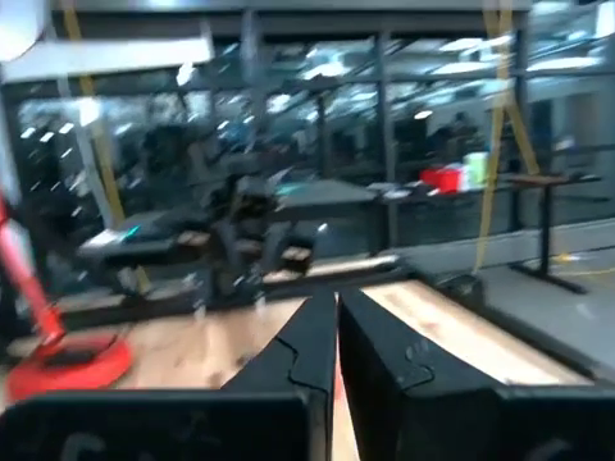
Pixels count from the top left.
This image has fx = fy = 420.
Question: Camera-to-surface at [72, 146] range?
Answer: 3.35 meters

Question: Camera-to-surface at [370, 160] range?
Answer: 3.90 meters

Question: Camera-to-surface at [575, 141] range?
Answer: 4.51 meters

